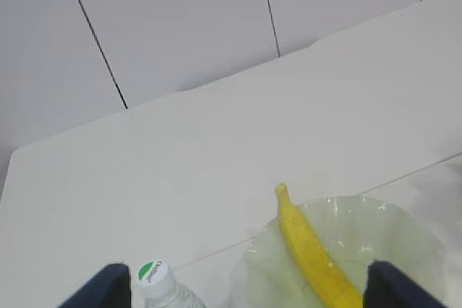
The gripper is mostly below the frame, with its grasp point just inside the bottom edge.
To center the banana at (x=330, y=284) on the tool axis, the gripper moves 10 cm right and 23 cm down.
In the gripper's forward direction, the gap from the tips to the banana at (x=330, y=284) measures 35 cm.
